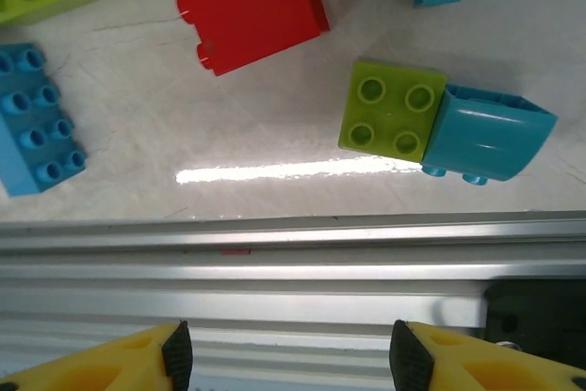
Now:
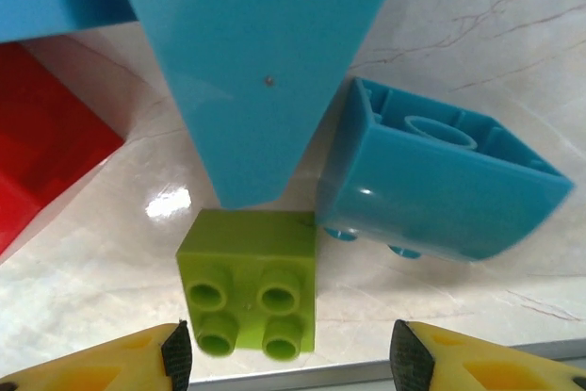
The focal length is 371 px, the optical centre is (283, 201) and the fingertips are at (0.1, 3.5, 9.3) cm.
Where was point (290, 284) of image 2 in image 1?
[430, 86]
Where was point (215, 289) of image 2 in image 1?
[380, 84]
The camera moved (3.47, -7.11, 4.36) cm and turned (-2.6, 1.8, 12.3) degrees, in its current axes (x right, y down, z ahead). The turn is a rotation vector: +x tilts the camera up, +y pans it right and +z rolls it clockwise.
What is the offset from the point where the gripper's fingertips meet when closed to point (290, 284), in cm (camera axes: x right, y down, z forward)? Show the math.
Same point in image 1: (430, 86)
Lens distortion: small
Without the rotation = (430, 86) rotated by (2.6, -1.8, -12.3) degrees = (389, 41)
Shift in y = 41 - 284 = -243 px
Pixels from centre = 41 - 201 = -160 px
Depth = (focal length * move down - pixels from centre * move ahead) / shift = (371 * (-7.11) - (-160) * 4.36) / (-243) = (-2637.81 - (-697.6)) / (-243) = -1940.21 / (-243) = 8.0 cm
Right of the camera = (x - centre x) * depth / focal length = (290 - 283) * 8.0 / 371 = 0.2 cm
Down from the camera = (y - centre y) * depth / focal length = (284 - 201) * 8.0 / 371 = 1.8 cm
From the fingertips = (right, down, depth) - fingertips = (0.2, 1.8, 8.0) - (0.1, 3.5, 9.3) = (0.1, -1.7, -1.3) cm
Would the fingertips close on that exact spot? no
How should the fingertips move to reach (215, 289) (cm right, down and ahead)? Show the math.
Same point in image 1: (380, 84)
Lens distortion: small
Without the rotation = (380, 84) rotated by (2.6, -1.8, -12.3) degrees = (340, 49)
Shift in y = 49 - 289 = -240 px
Pixels from centre = 49 - 201 = -152 px
Depth = (focal length * move down - pixels from centre * move ahead) / shift = (371 * (-7.11) - (-152) * 4.36) / (-240) = (-2637.81 - (-662.72)) / (-240) = -1975.09 / (-240) = 8.2 cm
Right of the camera = (x - centre x) * depth / focal length = (215 - 283) * 8.2 / 371 = -1.5 cm
Down from the camera = (y - centre y) * depth / focal length = (289 - 201) * 8.2 / 371 = 1.9 cm
From the fingertips = (right, down, depth) - fingertips = (-1.5, 1.9, 8.2) - (0.1, 3.5, 9.3) = (-1.6, -1.6, -1.1) cm
Would the fingertips close on that exact spot? no
